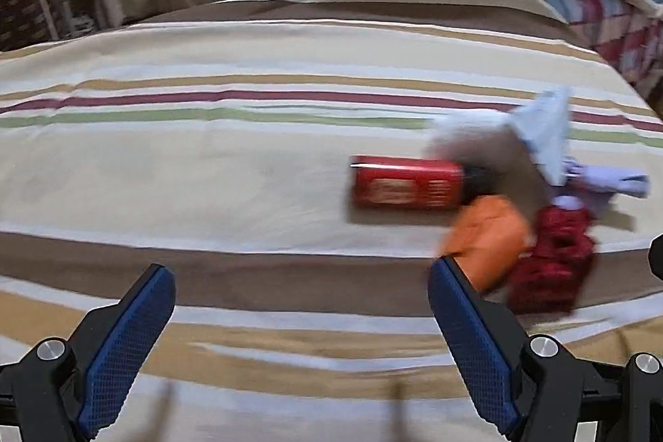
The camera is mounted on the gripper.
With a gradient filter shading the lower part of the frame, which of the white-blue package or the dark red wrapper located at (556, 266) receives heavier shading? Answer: the dark red wrapper
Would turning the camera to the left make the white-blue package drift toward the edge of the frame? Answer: yes
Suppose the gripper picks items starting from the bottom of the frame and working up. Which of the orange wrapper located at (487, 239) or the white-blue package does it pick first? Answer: the orange wrapper
